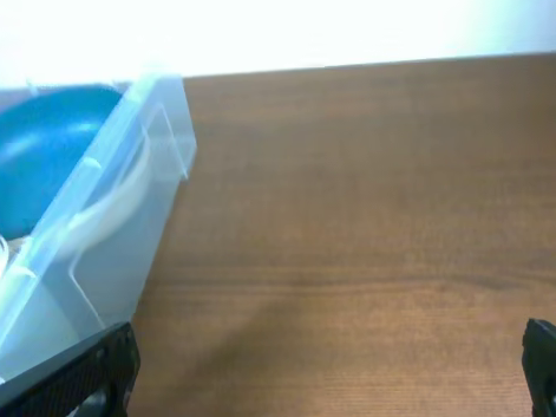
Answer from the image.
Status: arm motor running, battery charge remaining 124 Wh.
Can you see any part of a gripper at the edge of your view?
Yes, dark gripper parts show at the lower edges.
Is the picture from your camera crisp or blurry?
Somewhat blurry
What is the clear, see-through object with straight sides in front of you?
A clear plastic bin
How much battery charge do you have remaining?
I have 124 Wh of battery charge remaining.
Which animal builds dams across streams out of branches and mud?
The beaver
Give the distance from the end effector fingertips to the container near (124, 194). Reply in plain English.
The separation between the fingertips and the container near (124, 194) measures 9.6 inches.
